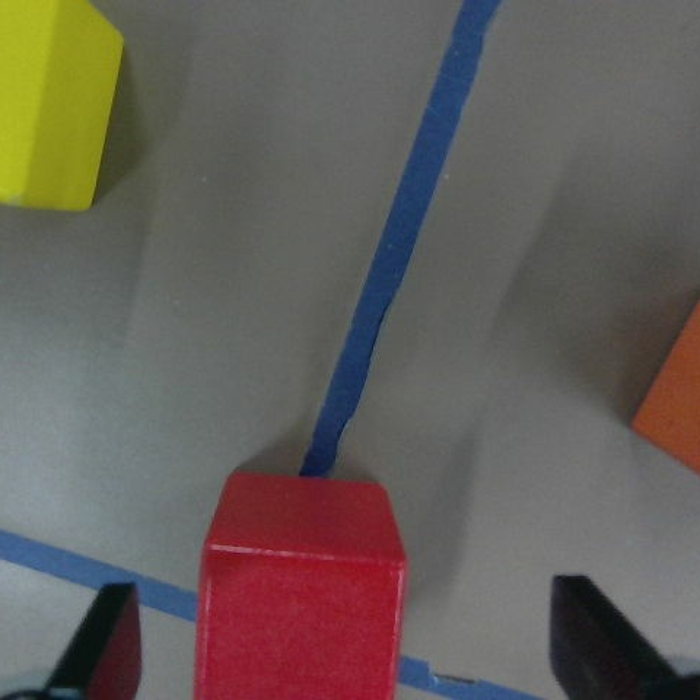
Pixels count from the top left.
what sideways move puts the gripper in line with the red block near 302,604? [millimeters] left by 9
